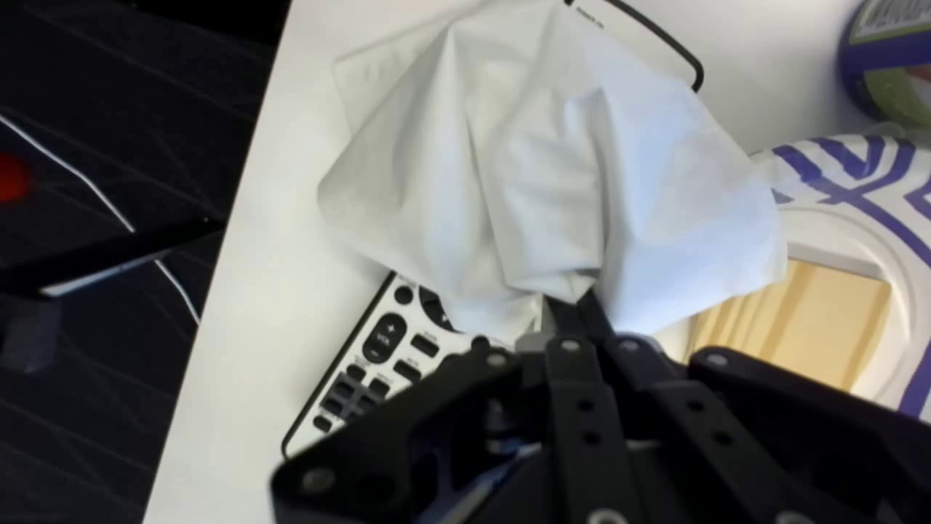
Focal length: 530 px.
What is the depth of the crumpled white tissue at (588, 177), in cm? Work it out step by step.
Actual size ≈ 9.7 cm
Opposite edges: (467, 333), (669, 74)
Apparent size = √((669 − 467)² + (333 − 74)²) = 328 px
Depth = focal length × actual size ÷ apparent size = 530 × 9.7 ÷ 328 = 15.7 cm
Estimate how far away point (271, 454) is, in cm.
23.3
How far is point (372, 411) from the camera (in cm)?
10.3
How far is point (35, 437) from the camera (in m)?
1.096
